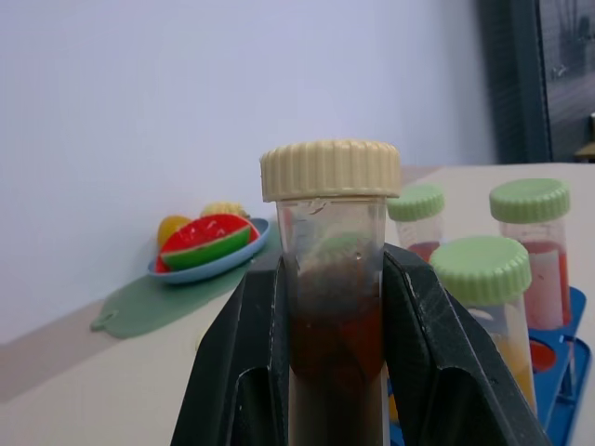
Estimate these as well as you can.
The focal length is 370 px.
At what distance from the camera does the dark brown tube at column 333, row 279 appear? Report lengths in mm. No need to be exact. 79
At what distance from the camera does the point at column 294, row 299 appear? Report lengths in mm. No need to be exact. 83
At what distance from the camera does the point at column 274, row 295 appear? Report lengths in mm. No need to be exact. 73
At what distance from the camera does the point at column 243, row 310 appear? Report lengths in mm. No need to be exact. 70
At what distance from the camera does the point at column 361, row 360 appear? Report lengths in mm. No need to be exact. 81
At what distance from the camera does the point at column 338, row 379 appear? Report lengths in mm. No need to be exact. 81
